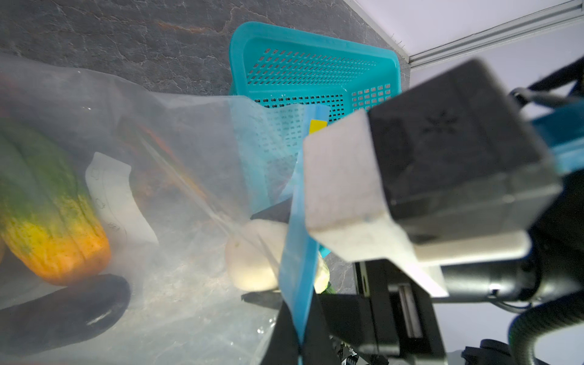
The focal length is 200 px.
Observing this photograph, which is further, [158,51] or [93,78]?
[158,51]

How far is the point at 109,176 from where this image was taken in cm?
18.8

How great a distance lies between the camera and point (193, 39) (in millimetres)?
255

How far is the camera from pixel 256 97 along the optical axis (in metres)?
0.314

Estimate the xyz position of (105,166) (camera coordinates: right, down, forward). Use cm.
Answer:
(-17.6, -1.1, 18.9)

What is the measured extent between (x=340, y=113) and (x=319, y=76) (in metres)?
0.123

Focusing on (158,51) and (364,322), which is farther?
(158,51)

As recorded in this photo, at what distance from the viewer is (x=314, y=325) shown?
0.225 ft

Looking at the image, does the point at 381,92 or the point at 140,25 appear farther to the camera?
the point at 381,92

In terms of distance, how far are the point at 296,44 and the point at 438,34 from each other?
60.3cm

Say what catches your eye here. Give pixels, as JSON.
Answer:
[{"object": "zipper", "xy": [297, 268]}]

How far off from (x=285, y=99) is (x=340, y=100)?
0.516 feet

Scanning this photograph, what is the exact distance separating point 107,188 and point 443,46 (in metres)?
0.871

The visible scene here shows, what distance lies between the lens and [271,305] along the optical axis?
0.401 feet

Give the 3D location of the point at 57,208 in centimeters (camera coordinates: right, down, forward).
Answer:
(-18.5, 2.1, 15.9)

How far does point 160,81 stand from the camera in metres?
0.235

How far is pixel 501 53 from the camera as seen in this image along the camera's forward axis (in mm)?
561

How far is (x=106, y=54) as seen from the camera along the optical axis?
0.205m
